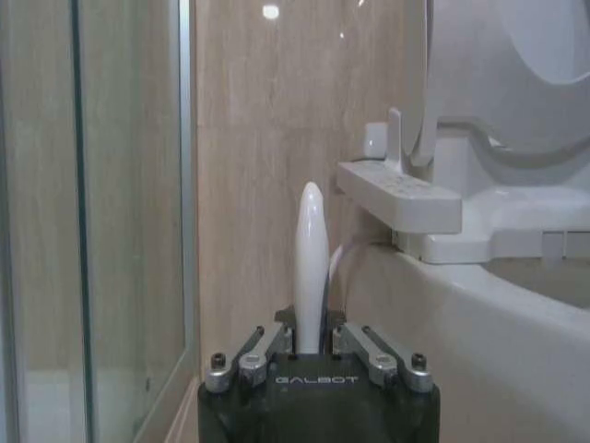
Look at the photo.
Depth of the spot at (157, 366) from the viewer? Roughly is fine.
586 millimetres.
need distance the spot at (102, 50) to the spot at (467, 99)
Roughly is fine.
494 millimetres.
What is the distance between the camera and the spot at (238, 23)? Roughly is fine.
708 millimetres.
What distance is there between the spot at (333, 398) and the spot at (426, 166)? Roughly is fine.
374 millimetres.
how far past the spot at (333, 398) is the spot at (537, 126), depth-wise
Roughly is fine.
321 millimetres.
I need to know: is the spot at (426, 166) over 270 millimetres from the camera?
Yes.
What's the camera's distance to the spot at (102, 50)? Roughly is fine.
396 millimetres.
